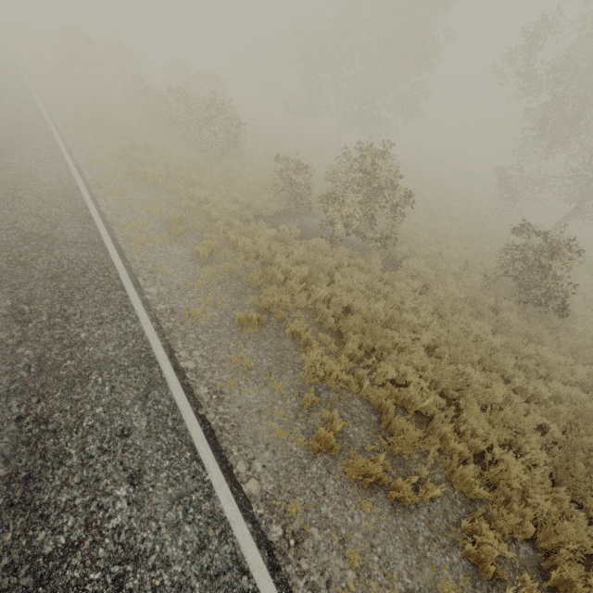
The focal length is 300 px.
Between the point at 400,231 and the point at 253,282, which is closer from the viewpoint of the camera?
the point at 253,282

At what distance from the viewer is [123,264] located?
7098mm

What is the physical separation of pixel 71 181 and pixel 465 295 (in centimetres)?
1380

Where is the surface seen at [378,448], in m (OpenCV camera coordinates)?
(1.41, 2.63, 5.11)

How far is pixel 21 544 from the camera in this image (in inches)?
118

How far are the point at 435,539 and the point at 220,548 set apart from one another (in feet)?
9.84

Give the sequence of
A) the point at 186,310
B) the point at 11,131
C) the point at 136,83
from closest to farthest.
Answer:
1. the point at 186,310
2. the point at 11,131
3. the point at 136,83

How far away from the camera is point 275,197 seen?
537 inches

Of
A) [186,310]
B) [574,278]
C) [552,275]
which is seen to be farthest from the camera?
[574,278]

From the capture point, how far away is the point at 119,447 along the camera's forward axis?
3.94 meters

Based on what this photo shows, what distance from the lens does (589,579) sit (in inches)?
158

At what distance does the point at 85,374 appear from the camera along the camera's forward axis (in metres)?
4.60

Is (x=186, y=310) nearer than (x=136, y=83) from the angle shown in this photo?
Yes

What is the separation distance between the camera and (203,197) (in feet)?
38.6

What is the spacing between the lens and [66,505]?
3.32 metres

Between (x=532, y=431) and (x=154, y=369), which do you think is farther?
(x=532, y=431)

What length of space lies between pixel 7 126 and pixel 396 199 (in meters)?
15.8

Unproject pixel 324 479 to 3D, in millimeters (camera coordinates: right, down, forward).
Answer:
(427, 2765, 4480)

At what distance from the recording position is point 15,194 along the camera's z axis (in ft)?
26.7

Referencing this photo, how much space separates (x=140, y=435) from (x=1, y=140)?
1319cm

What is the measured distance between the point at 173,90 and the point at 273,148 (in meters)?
7.07

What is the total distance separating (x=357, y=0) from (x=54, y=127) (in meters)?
26.8
